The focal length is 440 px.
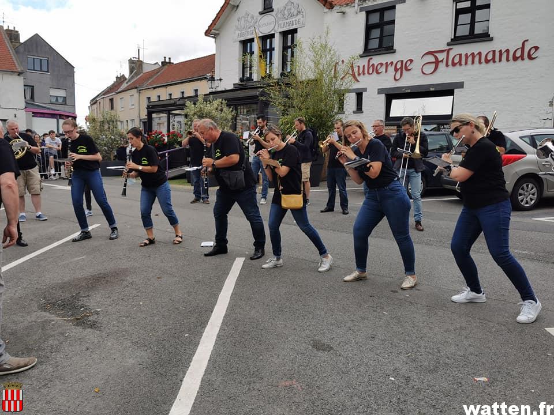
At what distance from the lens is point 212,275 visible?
549 cm

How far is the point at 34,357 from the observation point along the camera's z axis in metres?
3.37

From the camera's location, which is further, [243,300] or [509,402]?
[243,300]

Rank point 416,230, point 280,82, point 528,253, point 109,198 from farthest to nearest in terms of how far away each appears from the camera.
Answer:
point 280,82 → point 109,198 → point 416,230 → point 528,253

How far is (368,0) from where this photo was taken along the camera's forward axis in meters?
20.0

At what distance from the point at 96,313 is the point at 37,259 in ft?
8.82

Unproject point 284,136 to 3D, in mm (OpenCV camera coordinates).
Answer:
(253, -2482, 15617)

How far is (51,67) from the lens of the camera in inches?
1813

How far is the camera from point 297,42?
20.5m

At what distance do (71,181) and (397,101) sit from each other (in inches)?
619

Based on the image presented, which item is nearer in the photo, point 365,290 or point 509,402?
point 509,402

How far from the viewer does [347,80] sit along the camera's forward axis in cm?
2008

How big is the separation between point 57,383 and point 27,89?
49628 mm

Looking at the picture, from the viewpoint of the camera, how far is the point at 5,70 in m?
33.5

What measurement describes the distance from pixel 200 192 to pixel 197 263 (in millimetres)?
6131

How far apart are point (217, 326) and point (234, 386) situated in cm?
101

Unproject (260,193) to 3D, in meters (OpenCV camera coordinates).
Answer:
(-0.49, -0.40, 13.23)

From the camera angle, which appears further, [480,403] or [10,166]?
[10,166]

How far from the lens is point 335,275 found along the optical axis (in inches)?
215

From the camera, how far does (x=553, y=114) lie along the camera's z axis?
15867 mm

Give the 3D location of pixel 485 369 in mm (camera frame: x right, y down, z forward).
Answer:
(1476, 1148, 3156)

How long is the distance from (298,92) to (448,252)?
37.7ft

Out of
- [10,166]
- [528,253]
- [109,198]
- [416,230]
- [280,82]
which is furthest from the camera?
[280,82]
